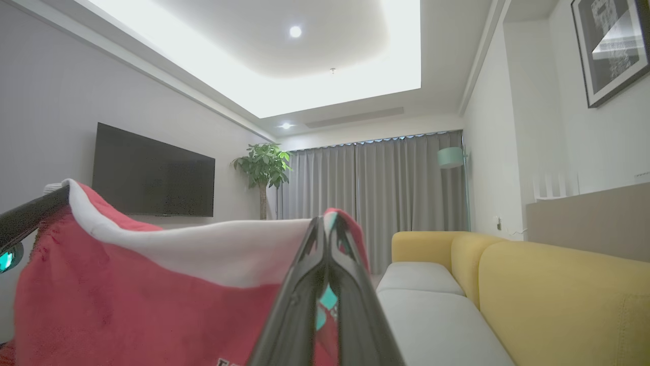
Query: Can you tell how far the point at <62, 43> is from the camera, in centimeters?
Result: around 176.2cm
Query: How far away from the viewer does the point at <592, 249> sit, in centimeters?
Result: around 90.0cm
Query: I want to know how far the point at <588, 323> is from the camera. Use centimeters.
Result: around 46.5cm
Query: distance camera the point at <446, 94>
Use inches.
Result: around 118.8in
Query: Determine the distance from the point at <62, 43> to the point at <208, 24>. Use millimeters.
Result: around 1097mm
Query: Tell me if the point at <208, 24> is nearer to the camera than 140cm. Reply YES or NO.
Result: NO
